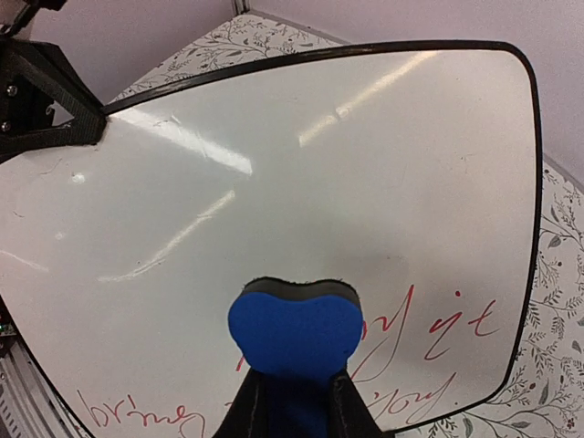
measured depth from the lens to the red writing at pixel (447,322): 18.6 cm
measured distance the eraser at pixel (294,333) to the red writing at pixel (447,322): 15.4 cm
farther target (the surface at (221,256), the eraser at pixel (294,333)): the surface at (221,256)
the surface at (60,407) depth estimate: 25.7 cm
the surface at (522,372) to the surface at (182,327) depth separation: 7.5 cm
